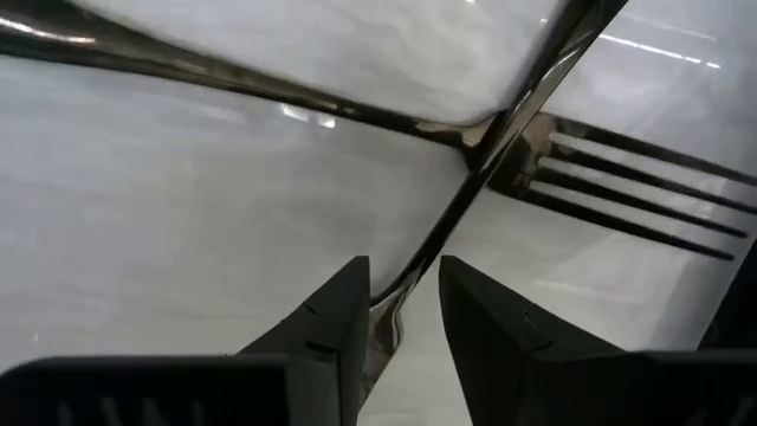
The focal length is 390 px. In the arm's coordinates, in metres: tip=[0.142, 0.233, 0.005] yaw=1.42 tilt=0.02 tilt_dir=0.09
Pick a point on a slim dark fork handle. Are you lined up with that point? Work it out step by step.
Slim dark fork handle: pixel (407, 278)
Where the gripper would land: (414, 263)
Error right in the picture ≈ -0.001 m
Error up in the picture ≈ -0.005 m
Picture right, in the arm's axes = (cos(yaw), sin(yaw)) = (cos(1.42), sin(1.42)) = (0.150, 0.989)
Picture up, in the arm's axes = (-sin(yaw), cos(yaw)) = (-0.989, 0.150)
Move = error right × picture right + error up × picture up = -0.001 × (0.150, 0.989) + (-0.005) × (-0.989, 0.150) = (0.005, -0.002) m
New position = tip + move = (0.142, 0.233) + (0.005, -0.002) = (0.147, 0.231) m
Distance to move = √(0.005² + (-0.002)²) = 0.005 m
Lined up (within 0.02 m)? 0.005 < 0.02, so yes
